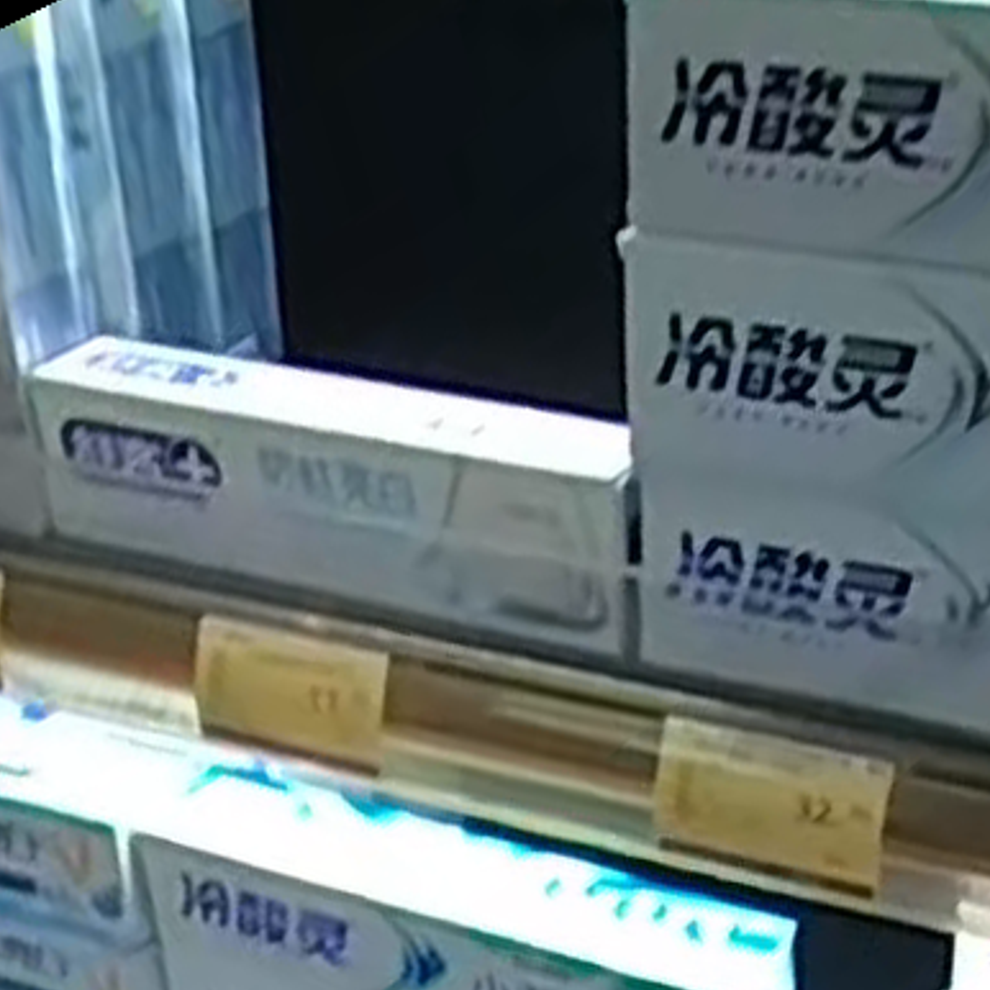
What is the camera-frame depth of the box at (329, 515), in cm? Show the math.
Edge pixels: (40, 439), (630, 543)
Physical size across the view ~ 17.7 cm
Apparent size = sqrt((630 - 40)**2 + (543 - 439)**2) = 599 px
Focal length ~ 1930 px
Depth = focal length * physical size / apparent size = 1930 * 17.7 / 599 = 57.0 cm
